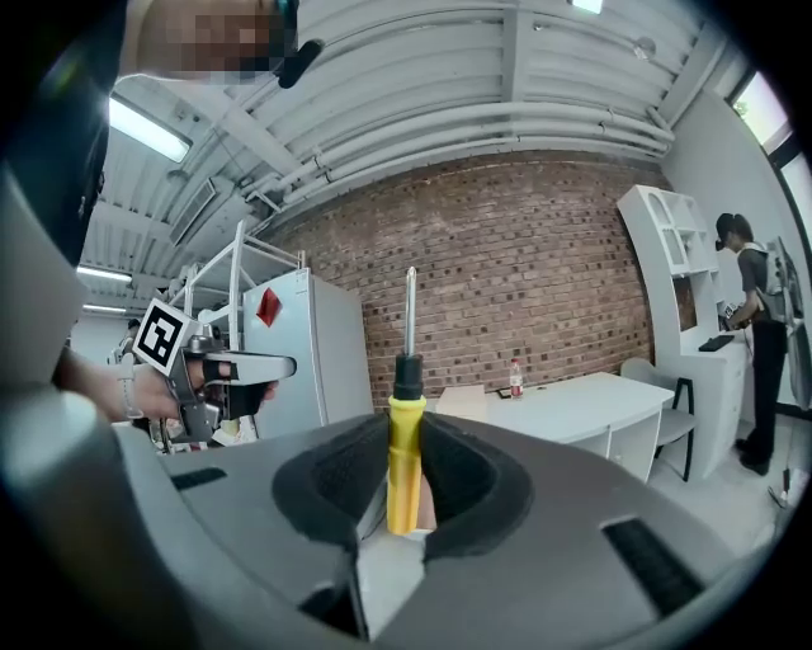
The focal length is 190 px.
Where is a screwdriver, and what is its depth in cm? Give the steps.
Pixel: (407, 405)
Endpoints: (390, 400), (425, 401)
Size in pixels = √((425 - 390)² + (401 - 400)²) = 35 px
Actual size ≈ 2.1 cm
Depth = focal length × actual size / size in pixels = 190 × 2.1 / 35 = 11.4 cm
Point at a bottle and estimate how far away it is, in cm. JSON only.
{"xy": [517, 385], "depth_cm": 91.9}
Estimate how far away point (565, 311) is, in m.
1.07
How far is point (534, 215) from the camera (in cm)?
114.9
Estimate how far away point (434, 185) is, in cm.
137.1
